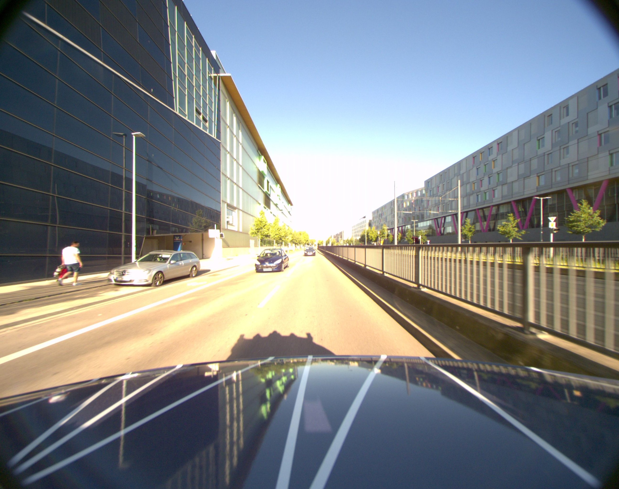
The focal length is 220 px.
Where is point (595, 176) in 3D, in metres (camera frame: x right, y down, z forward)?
(46.26, -11.35, 35.27)

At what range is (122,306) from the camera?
6671 mm

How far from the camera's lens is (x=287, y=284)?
31.2 feet

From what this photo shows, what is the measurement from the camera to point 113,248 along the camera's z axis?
12.6 metres

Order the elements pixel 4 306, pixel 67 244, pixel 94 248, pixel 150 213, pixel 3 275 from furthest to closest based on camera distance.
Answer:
pixel 150 213 > pixel 94 248 > pixel 67 244 > pixel 3 275 > pixel 4 306

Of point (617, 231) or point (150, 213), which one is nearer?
point (150, 213)

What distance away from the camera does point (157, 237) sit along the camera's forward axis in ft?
62.3

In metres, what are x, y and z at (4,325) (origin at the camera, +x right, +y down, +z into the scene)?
(-7.08, 1.81, 5.03)

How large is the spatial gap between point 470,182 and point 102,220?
79.8 meters

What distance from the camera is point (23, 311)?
19.8 feet

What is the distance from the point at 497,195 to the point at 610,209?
21.2 meters

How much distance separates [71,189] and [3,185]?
2.34 metres

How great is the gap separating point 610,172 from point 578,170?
14.6 ft

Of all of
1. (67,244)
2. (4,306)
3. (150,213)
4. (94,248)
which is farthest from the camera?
(150,213)

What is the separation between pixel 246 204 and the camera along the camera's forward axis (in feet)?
124

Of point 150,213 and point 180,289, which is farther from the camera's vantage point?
point 150,213

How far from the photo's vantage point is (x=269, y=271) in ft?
42.7

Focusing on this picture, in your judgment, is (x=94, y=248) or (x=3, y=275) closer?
(x=3, y=275)

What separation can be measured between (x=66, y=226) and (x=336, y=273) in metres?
13.5

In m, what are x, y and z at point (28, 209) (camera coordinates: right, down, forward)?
(-11.54, -1.55, 8.88)

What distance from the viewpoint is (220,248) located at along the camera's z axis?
27.6 metres

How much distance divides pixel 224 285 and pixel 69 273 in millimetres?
5761

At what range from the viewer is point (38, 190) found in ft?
30.3
